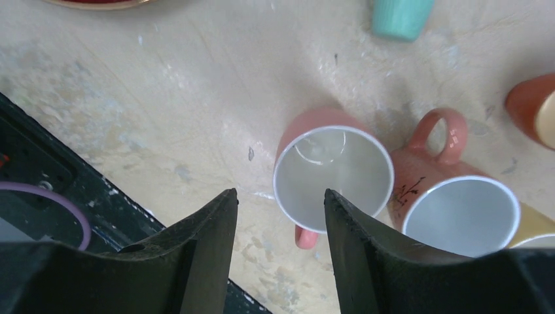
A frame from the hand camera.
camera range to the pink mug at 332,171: 30.0 centimeters.
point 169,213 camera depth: 32.7 centimeters.
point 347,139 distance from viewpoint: 28.5 centimeters.
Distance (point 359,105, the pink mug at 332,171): 7.3 centimeters.
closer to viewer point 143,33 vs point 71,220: Point 143,33.
